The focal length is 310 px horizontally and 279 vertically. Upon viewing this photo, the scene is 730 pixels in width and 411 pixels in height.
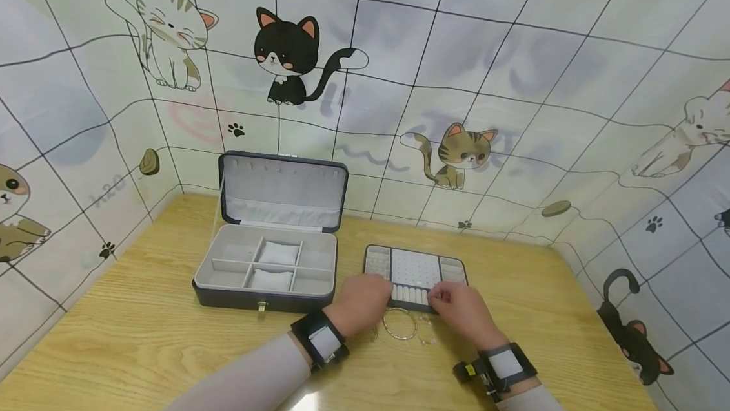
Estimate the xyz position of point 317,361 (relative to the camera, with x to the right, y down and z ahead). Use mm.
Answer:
(-68, 247, 434)

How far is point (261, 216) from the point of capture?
0.621 m

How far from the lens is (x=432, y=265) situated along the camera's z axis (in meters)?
0.666

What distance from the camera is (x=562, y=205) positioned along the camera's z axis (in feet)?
2.372

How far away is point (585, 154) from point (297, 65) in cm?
56.3

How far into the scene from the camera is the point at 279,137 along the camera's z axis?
62.6 centimetres

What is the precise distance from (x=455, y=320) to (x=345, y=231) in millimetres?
338

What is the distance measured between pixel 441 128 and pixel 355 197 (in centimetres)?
25.9

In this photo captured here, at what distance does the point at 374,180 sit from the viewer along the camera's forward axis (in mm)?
702

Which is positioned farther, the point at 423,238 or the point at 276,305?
the point at 423,238

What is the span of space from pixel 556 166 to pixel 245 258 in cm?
66.6

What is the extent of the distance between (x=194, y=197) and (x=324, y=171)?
0.373 m

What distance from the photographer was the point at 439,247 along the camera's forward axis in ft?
2.419

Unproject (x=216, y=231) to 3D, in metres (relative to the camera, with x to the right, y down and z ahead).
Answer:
(-0.283, 0.054, 0.574)

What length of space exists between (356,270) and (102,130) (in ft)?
1.707

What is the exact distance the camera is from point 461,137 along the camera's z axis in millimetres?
616

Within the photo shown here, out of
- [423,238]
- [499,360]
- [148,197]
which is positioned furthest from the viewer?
[423,238]

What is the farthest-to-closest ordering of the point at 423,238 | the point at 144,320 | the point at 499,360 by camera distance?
1. the point at 423,238
2. the point at 144,320
3. the point at 499,360

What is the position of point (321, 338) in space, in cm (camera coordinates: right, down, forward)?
(-6.0, 20.4, 42.1)

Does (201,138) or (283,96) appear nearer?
(283,96)

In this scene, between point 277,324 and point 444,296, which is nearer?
point 277,324

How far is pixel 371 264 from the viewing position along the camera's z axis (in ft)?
2.098

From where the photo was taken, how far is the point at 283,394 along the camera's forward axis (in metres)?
0.407
